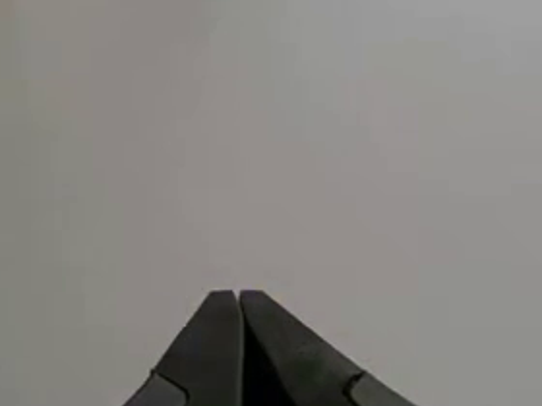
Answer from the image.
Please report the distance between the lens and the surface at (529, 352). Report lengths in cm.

26.2 cm

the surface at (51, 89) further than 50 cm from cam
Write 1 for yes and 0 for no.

0

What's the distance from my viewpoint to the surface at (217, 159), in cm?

30.3 cm

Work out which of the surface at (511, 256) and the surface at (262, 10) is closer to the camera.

The surface at (511, 256)

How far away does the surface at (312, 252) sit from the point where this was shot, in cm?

27.7 cm

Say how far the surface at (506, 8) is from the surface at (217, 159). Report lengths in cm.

23.1 cm

